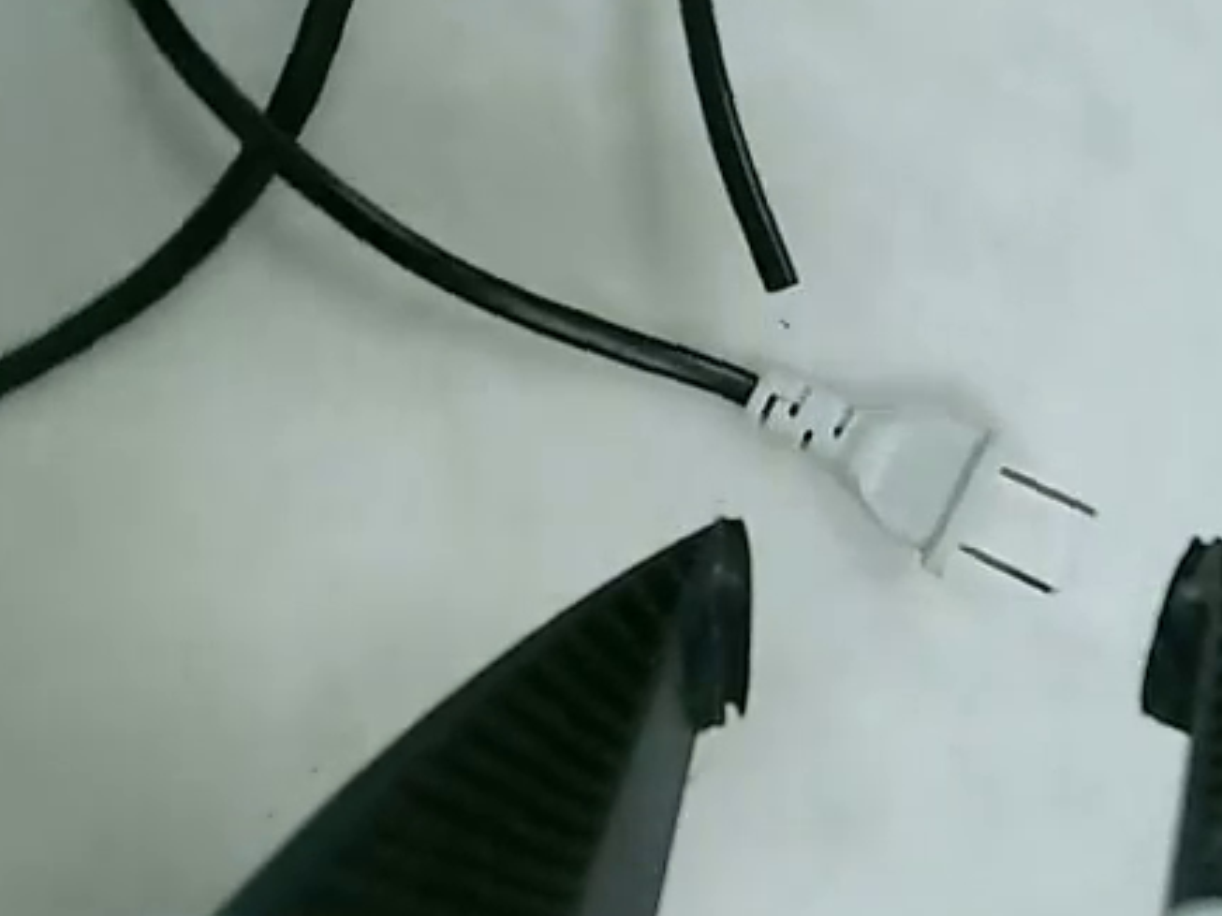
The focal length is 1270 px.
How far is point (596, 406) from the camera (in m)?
0.194
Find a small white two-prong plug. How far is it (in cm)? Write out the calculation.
Pixel: (928, 470)
Edges: (816, 383), (1061, 579)
Apparent size = √((1061 − 816)² + (579 − 383)²) = 314 px
Actual size ≈ 5.0 cm
Depth = focal length × actual size ÷ apparent size = 1270 × 5.0 ÷ 314 = 20.2 cm
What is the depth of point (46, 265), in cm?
19.0
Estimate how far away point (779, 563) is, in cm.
19.9
